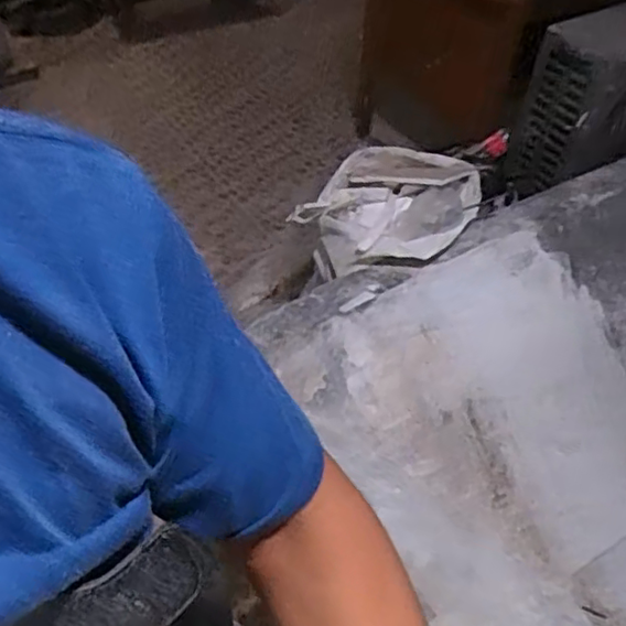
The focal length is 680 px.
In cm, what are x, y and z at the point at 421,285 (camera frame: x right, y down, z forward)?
(21.9, -5.4, 138.1)

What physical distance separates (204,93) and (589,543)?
2068mm

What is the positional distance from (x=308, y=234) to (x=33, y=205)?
6.168ft

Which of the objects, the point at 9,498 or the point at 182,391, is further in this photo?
the point at 182,391

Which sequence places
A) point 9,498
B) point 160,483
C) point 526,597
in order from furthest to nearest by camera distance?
point 526,597 > point 160,483 > point 9,498

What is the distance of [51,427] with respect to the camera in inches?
10.00

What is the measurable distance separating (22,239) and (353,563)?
27.3 cm

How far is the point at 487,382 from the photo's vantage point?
1.408 meters

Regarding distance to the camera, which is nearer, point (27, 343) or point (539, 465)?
point (27, 343)

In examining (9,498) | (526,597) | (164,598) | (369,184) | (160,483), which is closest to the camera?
(9,498)

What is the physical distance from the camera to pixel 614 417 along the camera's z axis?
5.026 ft

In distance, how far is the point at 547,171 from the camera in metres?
1.960

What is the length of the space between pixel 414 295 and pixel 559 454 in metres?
0.481

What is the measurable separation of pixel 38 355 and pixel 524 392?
1.314m

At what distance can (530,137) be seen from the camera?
1946 mm

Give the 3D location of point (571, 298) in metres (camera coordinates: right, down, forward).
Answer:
(0.563, -0.032, 1.498)

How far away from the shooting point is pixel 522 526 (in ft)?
4.638

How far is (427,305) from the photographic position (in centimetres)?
138.0

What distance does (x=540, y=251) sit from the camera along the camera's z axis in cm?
147.6

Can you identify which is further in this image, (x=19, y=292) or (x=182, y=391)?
(x=182, y=391)

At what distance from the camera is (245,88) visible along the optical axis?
2.595m

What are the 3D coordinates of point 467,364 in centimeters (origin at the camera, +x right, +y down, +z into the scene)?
(31.4, 10.4, 138.9)

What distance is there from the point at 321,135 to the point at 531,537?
5.156ft
